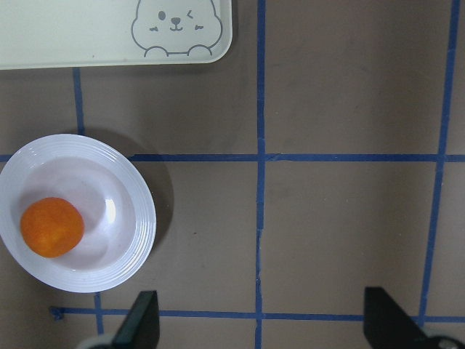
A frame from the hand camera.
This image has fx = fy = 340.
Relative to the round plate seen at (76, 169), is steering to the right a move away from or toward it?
away from
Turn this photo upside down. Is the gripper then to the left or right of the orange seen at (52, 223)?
left
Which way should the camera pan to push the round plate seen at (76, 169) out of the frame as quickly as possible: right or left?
right
